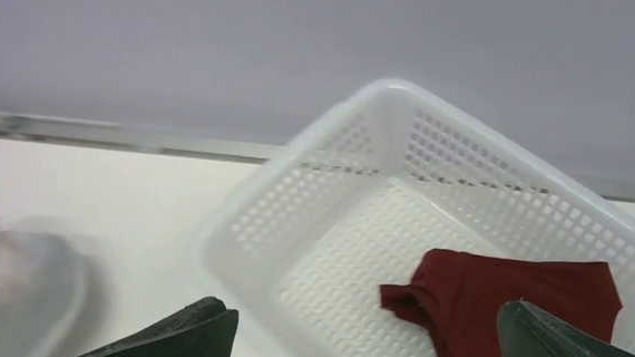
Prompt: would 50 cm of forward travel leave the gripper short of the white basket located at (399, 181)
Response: no

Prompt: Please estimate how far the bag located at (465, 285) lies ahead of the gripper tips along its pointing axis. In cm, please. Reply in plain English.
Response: Measured along the approach axis, the fingertips are short of the bag located at (465, 285) by 15.5 cm.

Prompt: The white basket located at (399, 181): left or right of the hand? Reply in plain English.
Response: To center on the white basket located at (399, 181), the arm must translate right.

